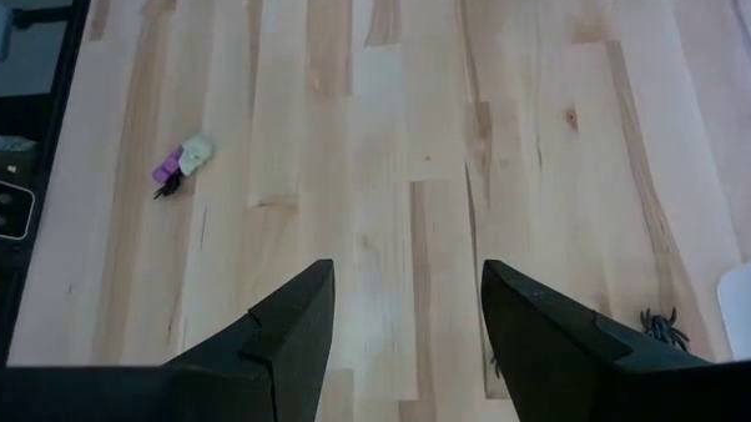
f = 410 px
How far is the small black plastic spider at (658, 325) from me, looking through this camera?
A) 555mm
B) 257mm
B) 257mm

On which side, left or right, of the fingers is the small black plastic spider at (658, 325)?
A) left
B) right
B) right

In the camera on the hand, the small black plastic spider at (658, 325) is how much up or down from the gripper center line?
A) down 101mm
B) up 101mm
A) down 101mm

